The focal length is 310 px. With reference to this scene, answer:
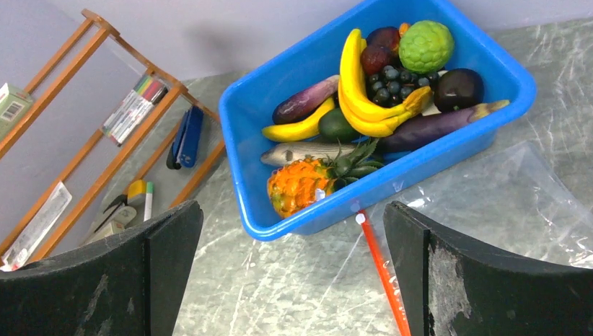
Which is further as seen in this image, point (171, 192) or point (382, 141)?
point (171, 192)

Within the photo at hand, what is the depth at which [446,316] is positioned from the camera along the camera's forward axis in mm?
83

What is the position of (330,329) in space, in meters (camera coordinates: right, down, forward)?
(0.049, 0.230, 0.442)

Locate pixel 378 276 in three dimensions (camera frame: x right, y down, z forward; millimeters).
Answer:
(117, 155, 444)

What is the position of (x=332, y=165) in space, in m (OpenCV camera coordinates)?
(0.054, -0.004, 0.471)

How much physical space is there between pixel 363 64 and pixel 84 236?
2.399ft

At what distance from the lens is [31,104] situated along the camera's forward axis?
19.52 inches

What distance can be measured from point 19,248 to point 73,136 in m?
0.308

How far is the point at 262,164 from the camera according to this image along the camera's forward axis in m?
0.556

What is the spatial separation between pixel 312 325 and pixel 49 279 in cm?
45.0

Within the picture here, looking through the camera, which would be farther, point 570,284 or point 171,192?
point 171,192

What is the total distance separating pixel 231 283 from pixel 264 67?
0.382m

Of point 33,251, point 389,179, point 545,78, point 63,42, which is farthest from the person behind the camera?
point 63,42

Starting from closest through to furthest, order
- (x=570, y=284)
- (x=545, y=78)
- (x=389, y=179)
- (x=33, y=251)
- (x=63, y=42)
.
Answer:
(x=570, y=284)
(x=389, y=179)
(x=545, y=78)
(x=33, y=251)
(x=63, y=42)

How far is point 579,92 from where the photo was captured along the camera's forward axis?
426 millimetres

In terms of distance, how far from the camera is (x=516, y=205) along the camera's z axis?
1.322 ft

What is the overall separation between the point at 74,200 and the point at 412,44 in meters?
0.637

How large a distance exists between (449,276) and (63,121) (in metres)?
0.937

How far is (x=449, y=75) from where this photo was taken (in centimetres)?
41.4

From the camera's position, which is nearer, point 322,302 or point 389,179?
point 389,179

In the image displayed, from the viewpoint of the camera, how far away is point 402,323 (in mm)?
402

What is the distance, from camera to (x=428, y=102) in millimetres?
439

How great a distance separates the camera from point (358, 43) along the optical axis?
474mm
